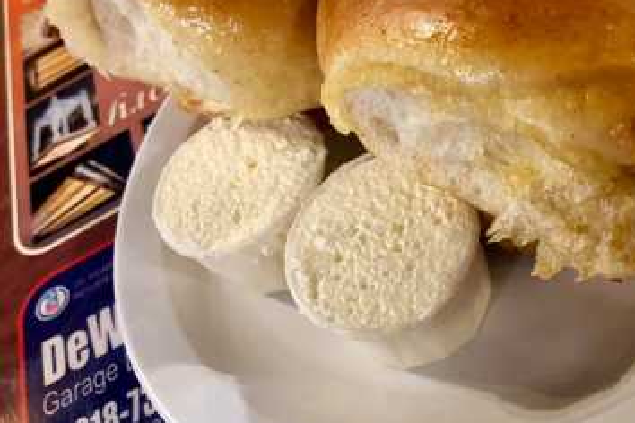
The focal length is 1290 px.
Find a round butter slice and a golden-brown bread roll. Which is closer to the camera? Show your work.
Round butter slice: at (390, 264), depth ≈ 29.4 cm
Golden-brown bread roll: at (587, 20), depth ≈ 23.8 cm
Compare the depths: 23.8 < 29.4
Answer: golden-brown bread roll
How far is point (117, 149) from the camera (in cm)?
40.9
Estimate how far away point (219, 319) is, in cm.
32.0
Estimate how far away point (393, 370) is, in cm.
29.9
